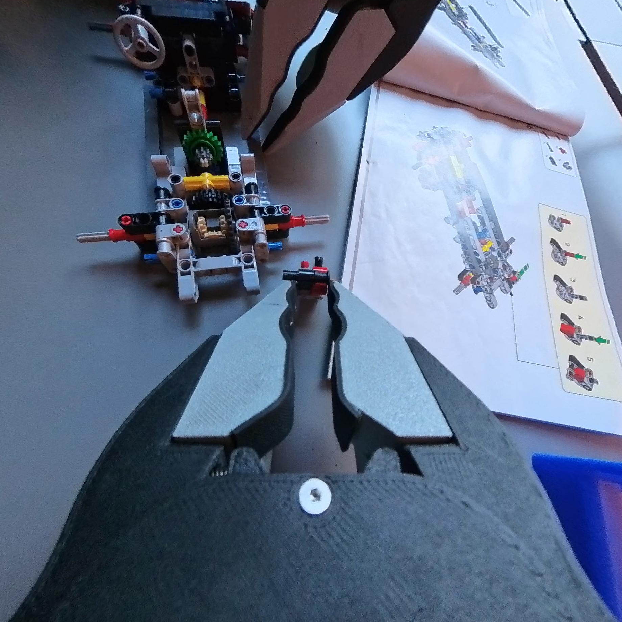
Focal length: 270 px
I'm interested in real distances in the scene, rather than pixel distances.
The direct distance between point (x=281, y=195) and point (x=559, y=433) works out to 9 inches.
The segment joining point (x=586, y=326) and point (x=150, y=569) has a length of 10 inches.
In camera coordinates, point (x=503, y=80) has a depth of 9 inches.
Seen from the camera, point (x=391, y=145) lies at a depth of 8 inches.
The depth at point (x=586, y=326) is 7 inches.
